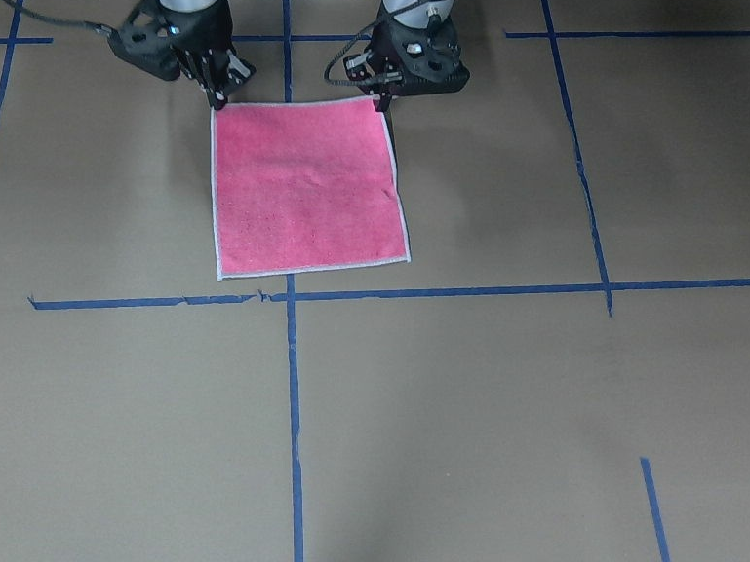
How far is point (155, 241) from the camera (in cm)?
85.2
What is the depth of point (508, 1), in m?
1.044
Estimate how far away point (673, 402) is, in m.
0.802
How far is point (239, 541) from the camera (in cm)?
72.3
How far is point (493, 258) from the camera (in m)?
0.867
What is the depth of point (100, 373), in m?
0.787
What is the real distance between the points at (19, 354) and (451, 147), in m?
0.604
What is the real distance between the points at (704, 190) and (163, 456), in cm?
78.0
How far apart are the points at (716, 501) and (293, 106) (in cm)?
70.7
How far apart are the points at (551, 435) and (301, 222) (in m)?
0.394
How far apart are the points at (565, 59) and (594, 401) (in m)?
0.501
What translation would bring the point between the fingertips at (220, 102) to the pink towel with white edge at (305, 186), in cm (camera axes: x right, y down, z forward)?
10.8, 10.7, 2.5
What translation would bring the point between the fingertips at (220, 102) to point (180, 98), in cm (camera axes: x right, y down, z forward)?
-6.8, -1.8, 7.2
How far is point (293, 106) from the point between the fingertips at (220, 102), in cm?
11.8
